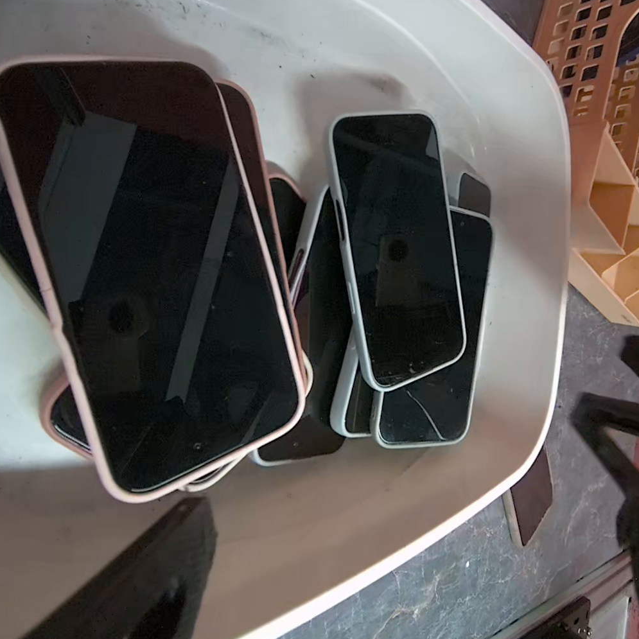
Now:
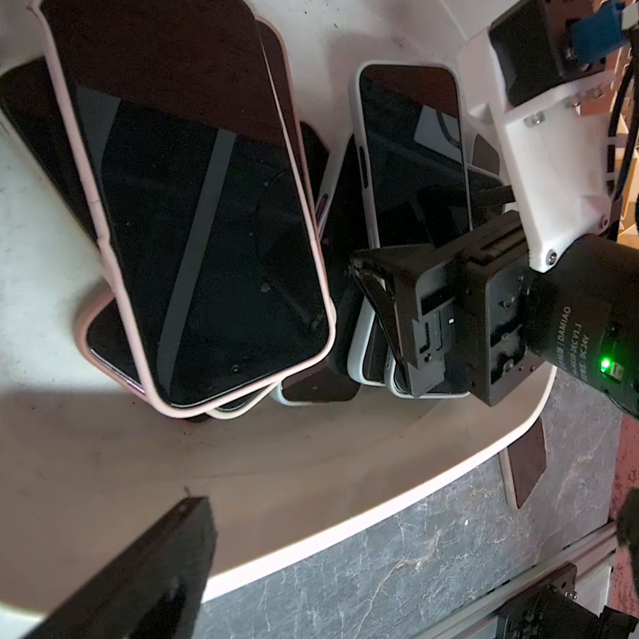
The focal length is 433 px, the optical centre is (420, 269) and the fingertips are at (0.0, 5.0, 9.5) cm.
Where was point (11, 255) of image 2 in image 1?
out of view
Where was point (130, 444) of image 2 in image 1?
[101, 517]
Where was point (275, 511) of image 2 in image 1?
[254, 583]
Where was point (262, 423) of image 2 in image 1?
[240, 485]
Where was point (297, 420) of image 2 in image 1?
[278, 477]
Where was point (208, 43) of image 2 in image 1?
[166, 118]
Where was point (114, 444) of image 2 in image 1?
[84, 518]
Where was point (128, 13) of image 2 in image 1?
[82, 97]
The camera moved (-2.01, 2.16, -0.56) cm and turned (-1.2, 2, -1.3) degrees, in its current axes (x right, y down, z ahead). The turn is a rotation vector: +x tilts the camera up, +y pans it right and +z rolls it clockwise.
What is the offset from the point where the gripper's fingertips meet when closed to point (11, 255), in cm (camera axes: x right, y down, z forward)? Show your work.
Match in image 1: out of view, so can't triangulate
Depth ≈ 16.1 cm
Right of the camera = (x - centre x) * depth / focal length = (11 - 420) * 16.1 / 433 = -15.2 cm
Down from the camera = (y - centre y) * depth / focal length = (255 - 269) * 16.1 / 433 = -0.5 cm
Offset = (right, down, depth) - fingertips = (-15.2, -0.5, 16.1) - (0.0, 5.0, 9.5) = (-15.2, -5.5, 6.6) cm
Between the fingers? no
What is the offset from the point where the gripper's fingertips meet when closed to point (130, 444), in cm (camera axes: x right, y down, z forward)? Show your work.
Match in image 1: (101, 517)
Lens distortion: small
Without the rotation = (101, 517) rotated by (1.2, -2, 1.3) degrees = (75, 504)
Parallax in y = 504 - 444 = 60 px
Pixels from centre = 504 - 269 = 235 px
Depth = (focal length * move down - pixels from centre * move ahead) / parallax = (433 * 2.16 - 235 * (-0.56)) / 60 = (935.28 - (-131.6)) / 60 = 1066.88 / 60 = 17.8 cm
Right of the camera ≈ -12.0 cm
Down from the camera ≈ 6.8 cm
Offset = (right, down, depth) - fingertips = (-12.0, 6.8, 17.8) - (0.0, 5.0, 9.5) = (-12.0, 1.8, 8.3) cm
Between the fingers? no
